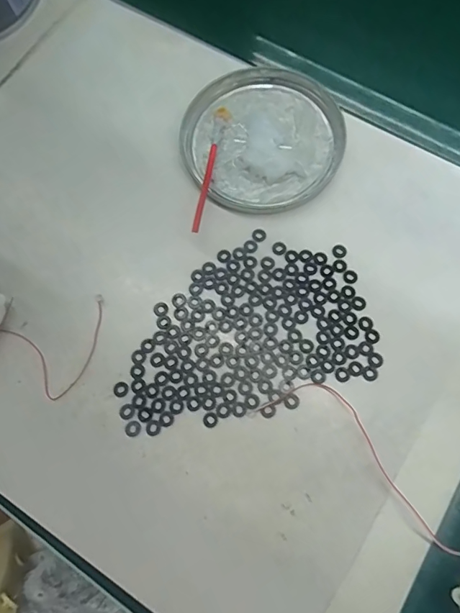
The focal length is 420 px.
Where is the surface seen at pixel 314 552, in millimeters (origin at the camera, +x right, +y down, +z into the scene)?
(53, 153, 261)

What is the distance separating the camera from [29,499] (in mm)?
279

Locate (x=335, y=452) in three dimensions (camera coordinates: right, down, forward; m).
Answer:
(0.070, 0.097, 0.278)

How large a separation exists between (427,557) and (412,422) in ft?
0.265

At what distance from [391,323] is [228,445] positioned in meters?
0.144

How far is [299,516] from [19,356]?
0.222m

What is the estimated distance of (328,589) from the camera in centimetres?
25.6

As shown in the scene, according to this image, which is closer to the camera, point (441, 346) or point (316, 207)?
point (441, 346)

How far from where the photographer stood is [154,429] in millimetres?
289

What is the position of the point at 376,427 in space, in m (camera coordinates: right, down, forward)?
(0.100, 0.082, 0.282)

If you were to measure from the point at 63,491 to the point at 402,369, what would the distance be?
0.242 meters

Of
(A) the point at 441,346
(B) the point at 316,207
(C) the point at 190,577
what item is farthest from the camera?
(B) the point at 316,207

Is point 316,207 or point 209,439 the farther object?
point 316,207

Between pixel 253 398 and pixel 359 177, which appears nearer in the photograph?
pixel 253 398

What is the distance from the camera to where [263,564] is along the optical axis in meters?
0.260

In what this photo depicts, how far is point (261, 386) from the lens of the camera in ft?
0.965

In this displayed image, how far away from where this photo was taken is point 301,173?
0.339m

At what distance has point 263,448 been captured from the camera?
28.3 cm

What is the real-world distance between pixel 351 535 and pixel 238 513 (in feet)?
0.235

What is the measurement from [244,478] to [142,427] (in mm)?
76

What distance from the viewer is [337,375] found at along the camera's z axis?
11.50 inches

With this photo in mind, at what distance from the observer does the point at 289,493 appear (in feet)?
0.896

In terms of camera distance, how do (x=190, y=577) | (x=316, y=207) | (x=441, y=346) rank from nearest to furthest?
(x=190, y=577) → (x=441, y=346) → (x=316, y=207)
